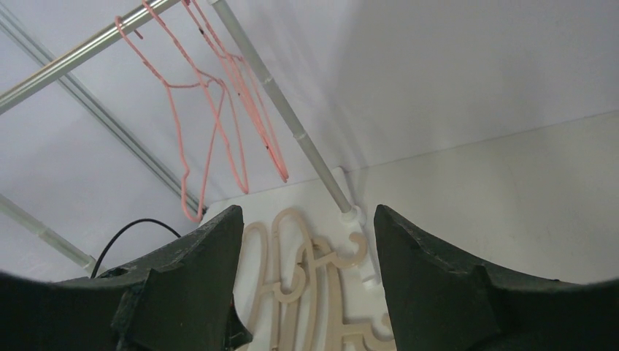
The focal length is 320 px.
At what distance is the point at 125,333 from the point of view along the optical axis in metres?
0.057

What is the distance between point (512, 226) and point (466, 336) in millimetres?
561

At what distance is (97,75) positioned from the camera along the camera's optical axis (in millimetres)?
814

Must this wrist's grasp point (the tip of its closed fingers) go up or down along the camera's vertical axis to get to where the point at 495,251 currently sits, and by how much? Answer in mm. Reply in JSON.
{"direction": "down", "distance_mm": 107}

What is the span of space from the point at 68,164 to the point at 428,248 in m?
0.970

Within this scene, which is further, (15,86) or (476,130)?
(476,130)

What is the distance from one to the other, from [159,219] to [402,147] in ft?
2.525

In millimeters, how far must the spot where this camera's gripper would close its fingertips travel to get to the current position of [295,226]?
655

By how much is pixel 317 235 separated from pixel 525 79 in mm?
526

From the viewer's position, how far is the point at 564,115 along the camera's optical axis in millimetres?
617

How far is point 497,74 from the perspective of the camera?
1.946 ft

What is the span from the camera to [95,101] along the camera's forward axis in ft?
2.859

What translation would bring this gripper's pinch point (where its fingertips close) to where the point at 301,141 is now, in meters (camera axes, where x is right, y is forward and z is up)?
(-0.017, 0.416, 0.078)

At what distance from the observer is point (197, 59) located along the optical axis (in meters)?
0.721

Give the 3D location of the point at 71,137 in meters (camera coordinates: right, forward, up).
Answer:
(-0.631, 0.817, 0.099)

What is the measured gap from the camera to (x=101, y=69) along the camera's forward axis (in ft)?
2.611

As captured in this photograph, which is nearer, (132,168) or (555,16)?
(555,16)

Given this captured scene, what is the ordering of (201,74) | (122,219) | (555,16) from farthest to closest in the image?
(122,219), (201,74), (555,16)

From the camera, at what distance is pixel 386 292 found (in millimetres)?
124

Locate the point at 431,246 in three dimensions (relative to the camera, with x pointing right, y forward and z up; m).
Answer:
(0.036, 0.093, -0.021)

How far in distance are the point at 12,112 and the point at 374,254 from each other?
87.8cm

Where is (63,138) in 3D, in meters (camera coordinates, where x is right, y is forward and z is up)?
(-0.640, 0.801, 0.096)

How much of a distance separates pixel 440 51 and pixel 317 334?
566 millimetres

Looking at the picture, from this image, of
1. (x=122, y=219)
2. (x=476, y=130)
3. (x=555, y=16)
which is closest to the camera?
(x=555, y=16)

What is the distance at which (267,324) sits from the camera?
62.3 cm

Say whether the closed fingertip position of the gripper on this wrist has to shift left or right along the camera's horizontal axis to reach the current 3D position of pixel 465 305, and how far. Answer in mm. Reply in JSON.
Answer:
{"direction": "right", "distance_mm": 32}

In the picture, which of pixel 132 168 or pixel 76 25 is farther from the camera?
pixel 132 168
